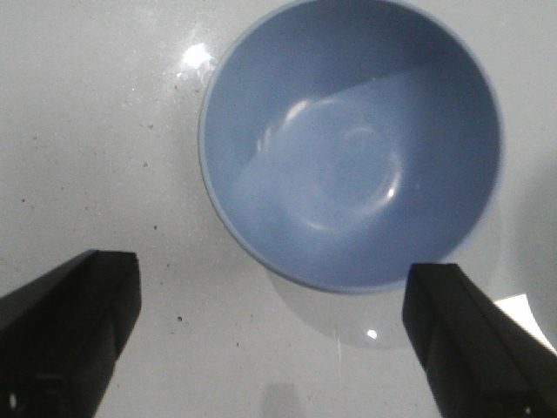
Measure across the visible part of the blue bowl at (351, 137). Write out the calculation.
Physical size ≈ 13.1 cm
Opposite edges: (200, 146), (499, 146)
Size in pixels = 499 - 200 = 299 px
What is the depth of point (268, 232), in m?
0.23
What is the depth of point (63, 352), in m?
0.07
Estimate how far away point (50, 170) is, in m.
0.26
